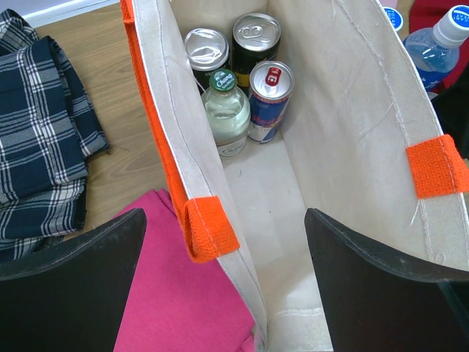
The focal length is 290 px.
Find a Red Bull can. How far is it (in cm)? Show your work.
Pixel: (272, 78)
Edges: (250, 102), (287, 103)
Size in the image = √((287 − 250)² + (103 − 102)²) = 37 px
True size ≈ 4.4 cm
Distance = focal length × true size / size in the image = 290 × 4.4 / 37 = 34.5 cm
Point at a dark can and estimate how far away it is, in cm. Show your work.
Pixel: (256, 31)
Edges: (232, 52), (276, 54)
Size in the image = √((276 − 232)² + (54 − 52)²) = 44 px
True size ≈ 5.2 cm
Distance = focal length × true size / size in the image = 290 × 5.2 / 44 = 34.3 cm
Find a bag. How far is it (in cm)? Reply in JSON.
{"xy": [360, 114], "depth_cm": 25.6}
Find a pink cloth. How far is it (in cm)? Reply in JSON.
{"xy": [185, 307], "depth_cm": 36.5}
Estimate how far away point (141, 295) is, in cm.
36.4
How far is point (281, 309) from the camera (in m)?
0.187
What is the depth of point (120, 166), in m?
0.434
